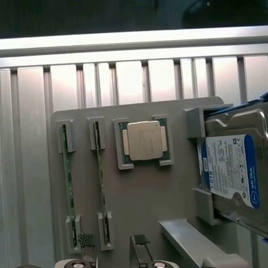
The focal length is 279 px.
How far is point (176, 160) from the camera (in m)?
0.33
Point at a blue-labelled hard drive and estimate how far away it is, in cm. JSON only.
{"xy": [241, 175], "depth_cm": 23.3}
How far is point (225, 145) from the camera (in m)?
0.26
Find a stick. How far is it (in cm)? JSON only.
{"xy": [100, 178], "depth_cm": 32.0}
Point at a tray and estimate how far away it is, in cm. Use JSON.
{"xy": [149, 199], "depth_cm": 32.6}
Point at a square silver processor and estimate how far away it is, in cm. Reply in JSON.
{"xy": [145, 140], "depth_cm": 31.5}
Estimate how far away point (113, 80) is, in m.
0.34
